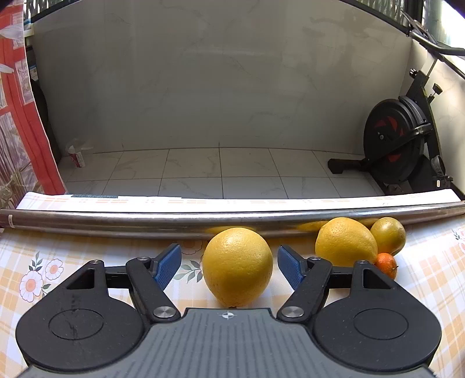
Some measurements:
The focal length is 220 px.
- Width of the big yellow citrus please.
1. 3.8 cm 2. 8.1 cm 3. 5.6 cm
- 3
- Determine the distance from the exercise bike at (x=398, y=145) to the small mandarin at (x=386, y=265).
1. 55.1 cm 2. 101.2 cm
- 2
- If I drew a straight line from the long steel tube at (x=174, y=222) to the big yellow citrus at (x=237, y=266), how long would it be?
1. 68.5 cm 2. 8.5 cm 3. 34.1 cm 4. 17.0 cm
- 2
